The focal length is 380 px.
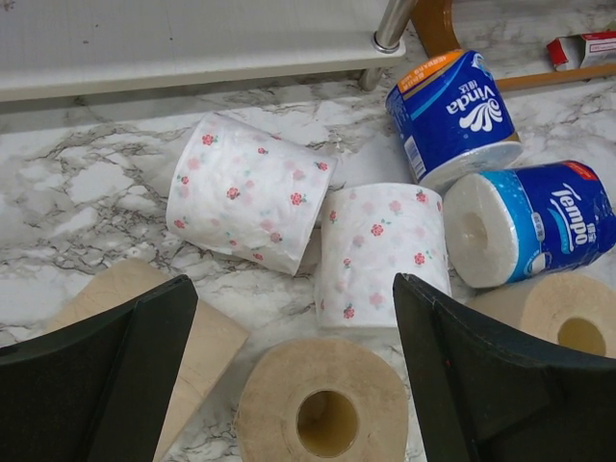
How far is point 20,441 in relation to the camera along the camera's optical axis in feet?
0.207

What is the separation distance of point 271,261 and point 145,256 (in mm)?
133

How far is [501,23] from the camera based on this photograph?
1.678 feet

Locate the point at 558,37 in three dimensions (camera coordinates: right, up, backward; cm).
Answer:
(32.6, 26.2, -49.2)

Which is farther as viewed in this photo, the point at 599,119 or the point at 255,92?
the point at 599,119

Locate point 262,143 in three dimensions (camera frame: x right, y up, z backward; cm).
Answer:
(-3.9, 7.3, -29.8)

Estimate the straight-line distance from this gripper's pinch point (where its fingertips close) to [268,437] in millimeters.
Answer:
137

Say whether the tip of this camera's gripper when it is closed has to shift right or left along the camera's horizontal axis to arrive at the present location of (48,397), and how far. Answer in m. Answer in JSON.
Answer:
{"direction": "left", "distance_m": 0.040}

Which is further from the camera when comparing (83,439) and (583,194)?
(583,194)

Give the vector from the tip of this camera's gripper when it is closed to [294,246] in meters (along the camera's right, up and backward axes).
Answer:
(-0.006, 0.010, -0.145)

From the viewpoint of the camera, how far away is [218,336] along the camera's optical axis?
0.851 ft

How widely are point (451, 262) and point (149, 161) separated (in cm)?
32.4

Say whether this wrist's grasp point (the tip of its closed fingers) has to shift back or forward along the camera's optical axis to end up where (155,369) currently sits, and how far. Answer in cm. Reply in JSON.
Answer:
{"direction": "back", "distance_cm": 3.8}

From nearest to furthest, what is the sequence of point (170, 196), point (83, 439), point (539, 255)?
point (83, 439), point (170, 196), point (539, 255)

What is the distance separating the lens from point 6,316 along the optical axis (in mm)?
325

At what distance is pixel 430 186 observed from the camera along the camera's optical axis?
1.205 feet

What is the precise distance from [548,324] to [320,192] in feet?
0.654

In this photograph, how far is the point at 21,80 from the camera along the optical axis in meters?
0.320

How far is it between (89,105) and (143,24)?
4.08 inches

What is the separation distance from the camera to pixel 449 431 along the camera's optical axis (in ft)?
0.307

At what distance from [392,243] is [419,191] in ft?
0.172

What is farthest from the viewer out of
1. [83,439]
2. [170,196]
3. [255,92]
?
[255,92]

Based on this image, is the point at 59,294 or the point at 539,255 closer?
the point at 539,255

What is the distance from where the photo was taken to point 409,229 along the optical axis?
0.295 metres

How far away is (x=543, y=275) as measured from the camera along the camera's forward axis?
0.997ft

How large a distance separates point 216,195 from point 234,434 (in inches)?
8.14

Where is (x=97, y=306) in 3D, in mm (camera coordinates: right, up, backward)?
(-137, -45, -239)
